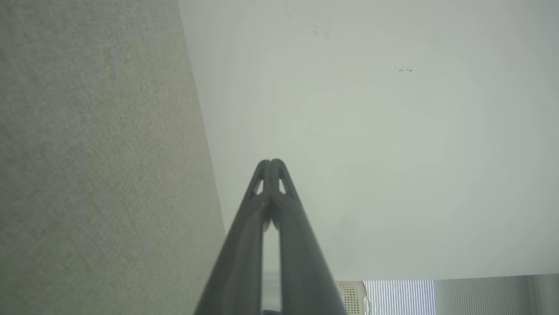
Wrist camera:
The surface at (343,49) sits 456 mm from the camera.
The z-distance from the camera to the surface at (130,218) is 190 mm.
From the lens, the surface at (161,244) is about 237 mm away.
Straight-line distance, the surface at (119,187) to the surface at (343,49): 466 mm.
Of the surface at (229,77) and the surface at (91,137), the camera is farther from the surface at (229,77).
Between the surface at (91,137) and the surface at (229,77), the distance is 412 mm.
